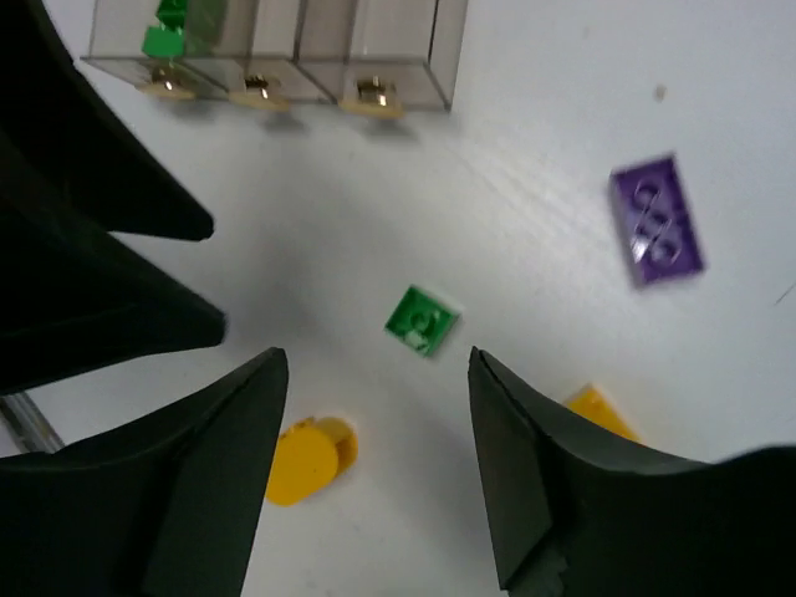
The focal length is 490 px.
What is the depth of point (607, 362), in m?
0.28
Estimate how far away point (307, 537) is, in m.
0.34
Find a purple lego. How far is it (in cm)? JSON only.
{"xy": [656, 220], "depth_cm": 25.2}
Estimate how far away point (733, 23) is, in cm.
25.8
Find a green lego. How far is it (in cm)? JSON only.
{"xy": [164, 36], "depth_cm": 33.4}
